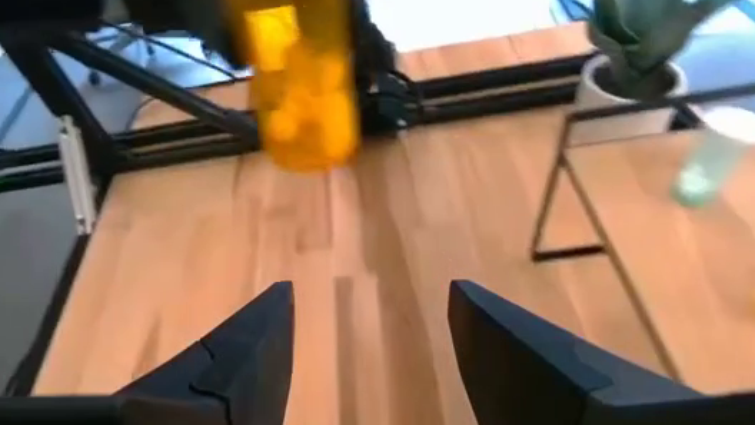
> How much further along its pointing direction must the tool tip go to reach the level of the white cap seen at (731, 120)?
about 171 millimetres
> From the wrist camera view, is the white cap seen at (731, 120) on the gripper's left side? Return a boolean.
false
